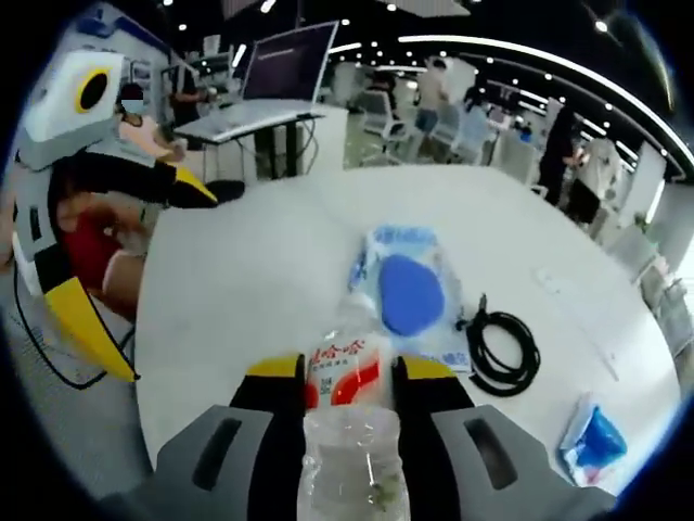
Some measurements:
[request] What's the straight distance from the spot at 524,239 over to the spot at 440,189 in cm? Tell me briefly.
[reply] approx 23.6 centimeters
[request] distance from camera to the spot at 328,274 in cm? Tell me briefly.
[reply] That's 27.7 centimeters.
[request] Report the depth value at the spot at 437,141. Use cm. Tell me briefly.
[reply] About 239.3 centimeters.
